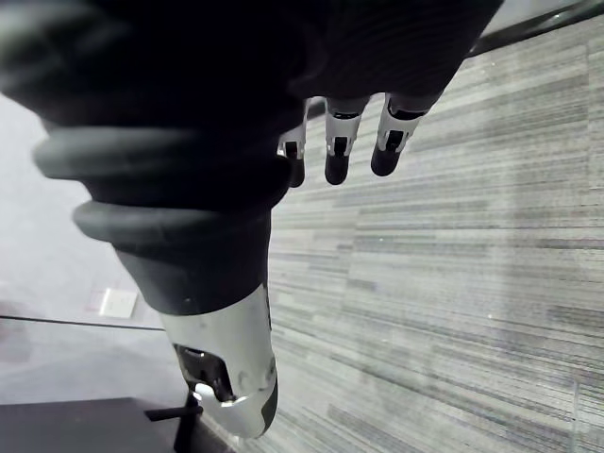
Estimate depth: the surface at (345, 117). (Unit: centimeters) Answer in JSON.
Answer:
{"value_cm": 12.5}
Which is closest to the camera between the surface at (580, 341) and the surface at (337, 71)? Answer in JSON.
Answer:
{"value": "surface at (337, 71)"}
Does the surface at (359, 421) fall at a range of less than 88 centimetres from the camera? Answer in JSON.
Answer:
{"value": true}
